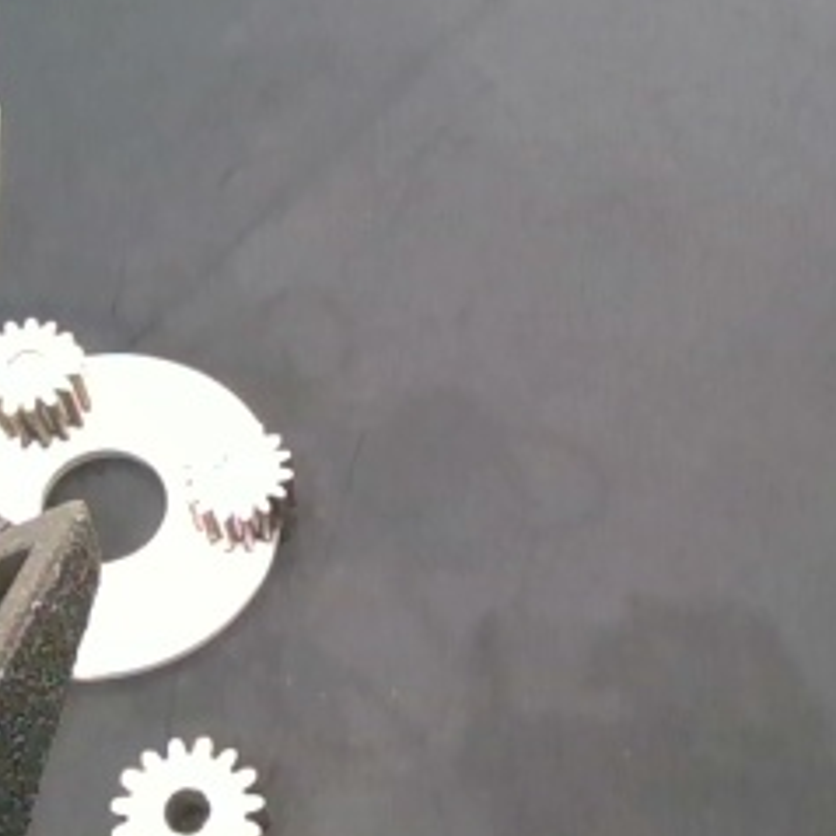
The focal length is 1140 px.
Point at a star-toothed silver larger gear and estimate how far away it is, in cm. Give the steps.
Pixel: (33, 390)
Edges: (21, 324), (38, 442)
Size in the image = sqrt((38 - 21)**2 + (442 - 324)**2) = 119 px
Real size ~ 4.5 cm
Depth = focal length * real size / size in the image = 1140 * 4.5 / 119 = 43.1 cm
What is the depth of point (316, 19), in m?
0.56
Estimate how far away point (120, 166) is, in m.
0.52
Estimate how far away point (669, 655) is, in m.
0.44
